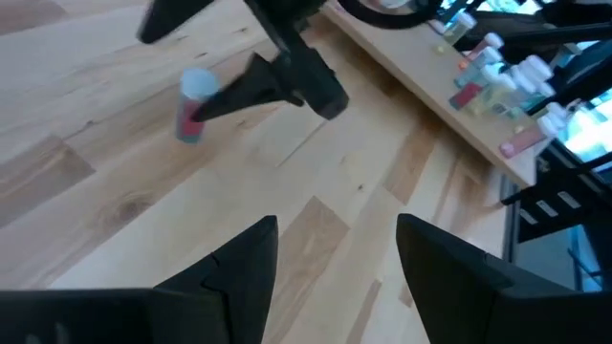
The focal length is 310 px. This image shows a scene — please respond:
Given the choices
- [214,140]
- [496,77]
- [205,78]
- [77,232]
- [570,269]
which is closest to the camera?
[77,232]

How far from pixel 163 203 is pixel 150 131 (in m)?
0.064

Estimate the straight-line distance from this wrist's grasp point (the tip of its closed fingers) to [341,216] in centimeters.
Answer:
19.0

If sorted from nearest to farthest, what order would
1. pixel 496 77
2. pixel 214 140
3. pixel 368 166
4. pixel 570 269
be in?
pixel 214 140, pixel 368 166, pixel 496 77, pixel 570 269

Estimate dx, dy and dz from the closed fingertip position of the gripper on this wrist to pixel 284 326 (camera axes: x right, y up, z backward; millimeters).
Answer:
(-28, -91, -114)

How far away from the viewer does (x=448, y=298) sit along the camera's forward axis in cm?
7.3

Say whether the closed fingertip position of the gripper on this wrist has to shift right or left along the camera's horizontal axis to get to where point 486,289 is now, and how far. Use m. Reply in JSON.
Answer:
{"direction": "right", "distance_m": 0.024}

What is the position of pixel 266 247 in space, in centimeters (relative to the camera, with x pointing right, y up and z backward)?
(-1.2, -2.0, -8.5)

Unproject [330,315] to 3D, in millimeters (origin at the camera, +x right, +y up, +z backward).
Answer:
(17, -111, -243)

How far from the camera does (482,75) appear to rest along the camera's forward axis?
1.267 ft

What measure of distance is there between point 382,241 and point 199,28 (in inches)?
11.77

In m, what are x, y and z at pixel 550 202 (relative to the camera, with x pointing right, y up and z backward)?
(0.486, -0.055, -0.617)

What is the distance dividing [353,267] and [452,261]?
0.214 m

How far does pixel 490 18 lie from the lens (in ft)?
1.651

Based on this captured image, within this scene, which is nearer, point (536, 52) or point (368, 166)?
point (368, 166)

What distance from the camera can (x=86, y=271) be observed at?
186mm

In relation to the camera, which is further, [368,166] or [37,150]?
[368,166]

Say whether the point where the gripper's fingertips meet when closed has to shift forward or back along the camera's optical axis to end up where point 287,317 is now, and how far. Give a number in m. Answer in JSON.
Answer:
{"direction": "forward", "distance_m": 0.118}

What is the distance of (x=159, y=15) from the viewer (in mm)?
218

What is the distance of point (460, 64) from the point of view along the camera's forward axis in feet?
1.644

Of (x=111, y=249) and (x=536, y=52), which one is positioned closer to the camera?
(x=111, y=249)

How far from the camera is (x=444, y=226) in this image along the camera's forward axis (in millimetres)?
359

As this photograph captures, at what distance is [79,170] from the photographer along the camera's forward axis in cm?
21.2

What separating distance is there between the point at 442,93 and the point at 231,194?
0.327m

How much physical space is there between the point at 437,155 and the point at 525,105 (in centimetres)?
17.1

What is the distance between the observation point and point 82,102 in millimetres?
237

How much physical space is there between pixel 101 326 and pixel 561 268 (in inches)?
101.81
